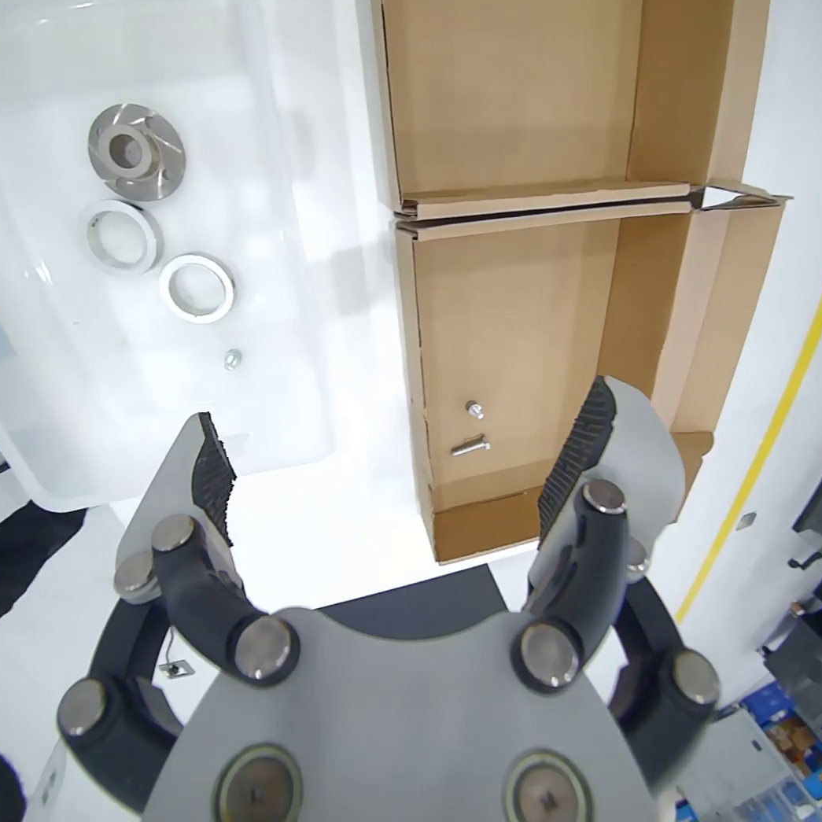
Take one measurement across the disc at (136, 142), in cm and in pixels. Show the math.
Physical size ≈ 5.6 cm
Edges: (136, 104), (136, 200)
Size in the image = 200 − 104 = 96 px
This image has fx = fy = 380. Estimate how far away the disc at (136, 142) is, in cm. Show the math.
Depth = focal length × physical size / size in the image = 380 × 5.6 / 96 = 22.2 cm
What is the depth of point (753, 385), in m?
1.48
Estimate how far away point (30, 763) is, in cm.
173.8
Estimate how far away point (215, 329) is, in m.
0.30
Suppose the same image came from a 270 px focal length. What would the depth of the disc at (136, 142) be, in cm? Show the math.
Depth = focal length × physical size / size in the image = 270 × 5.6 / 96 = 15.8 cm
